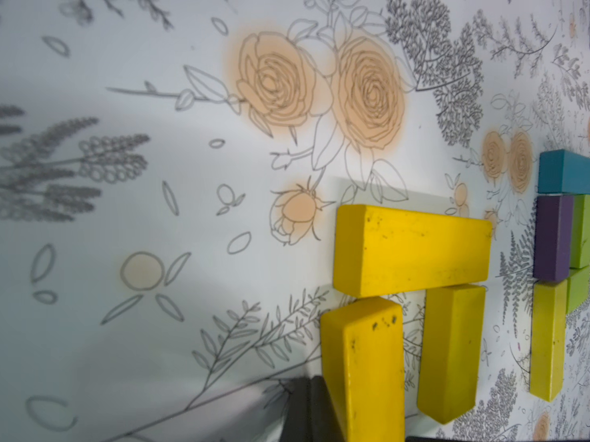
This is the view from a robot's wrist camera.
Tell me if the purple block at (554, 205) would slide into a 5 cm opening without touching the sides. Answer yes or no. yes
